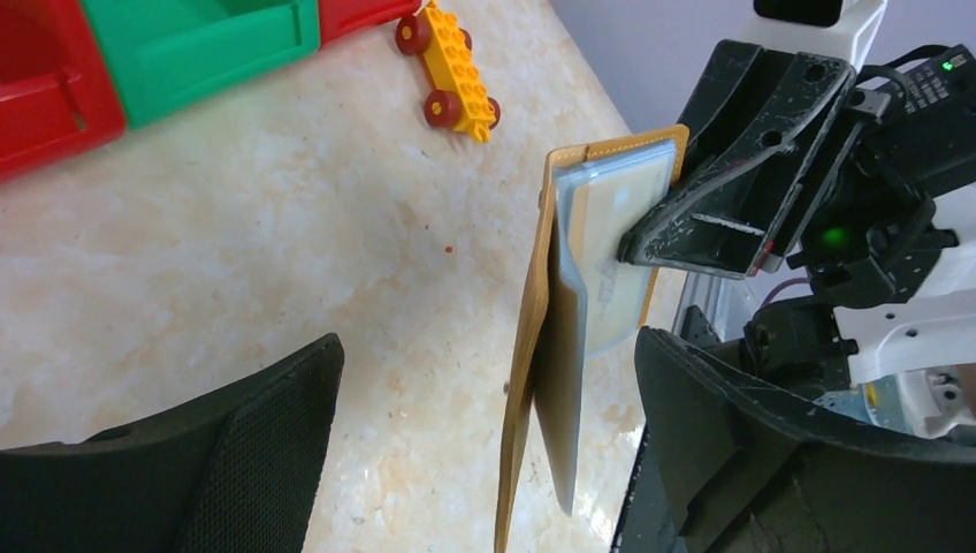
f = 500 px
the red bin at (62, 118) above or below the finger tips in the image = above
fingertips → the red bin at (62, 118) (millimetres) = 175
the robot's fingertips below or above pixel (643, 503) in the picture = above
